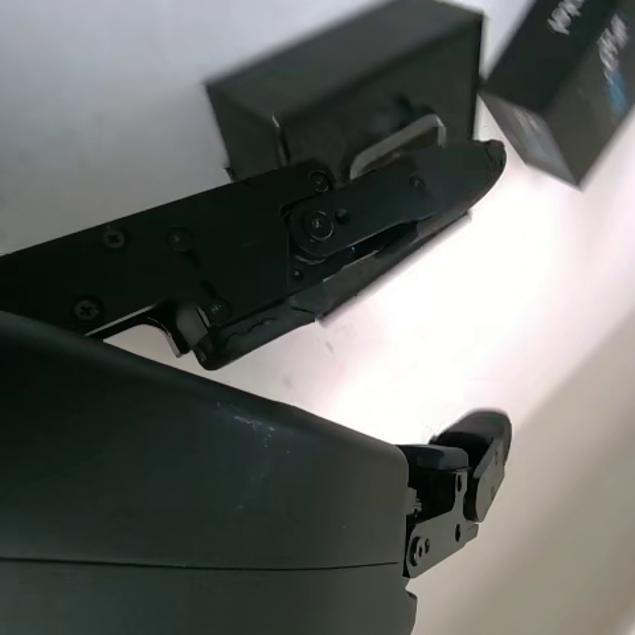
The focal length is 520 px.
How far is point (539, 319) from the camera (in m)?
0.502
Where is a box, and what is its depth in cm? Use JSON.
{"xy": [345, 86], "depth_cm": 14.1}
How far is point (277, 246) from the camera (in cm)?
8.9
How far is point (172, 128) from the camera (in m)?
0.155
